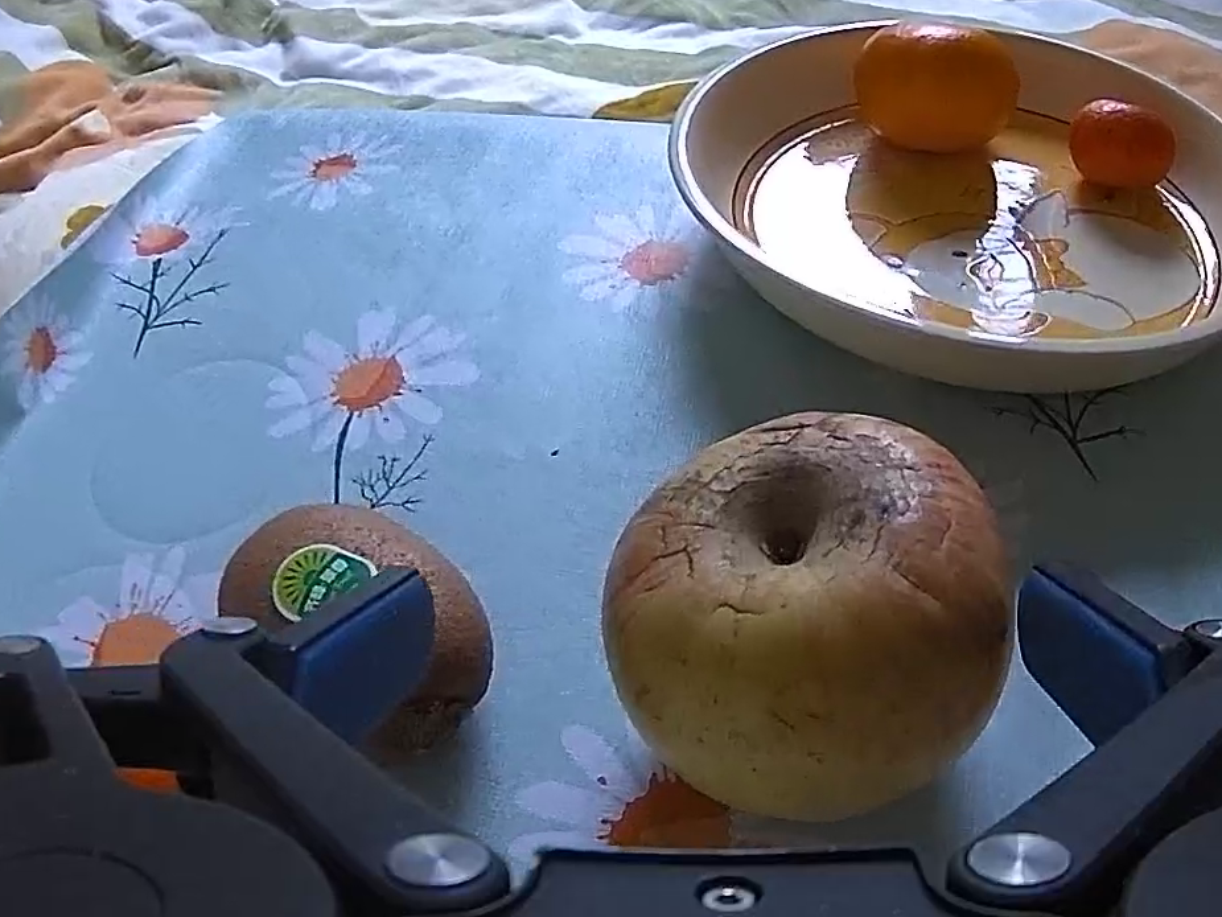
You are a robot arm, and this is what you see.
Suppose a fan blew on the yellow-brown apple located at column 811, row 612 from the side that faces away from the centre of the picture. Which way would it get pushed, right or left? left
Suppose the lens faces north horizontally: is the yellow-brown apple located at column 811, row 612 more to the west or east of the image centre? east
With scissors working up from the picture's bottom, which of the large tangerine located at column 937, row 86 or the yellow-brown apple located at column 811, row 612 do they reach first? the yellow-brown apple
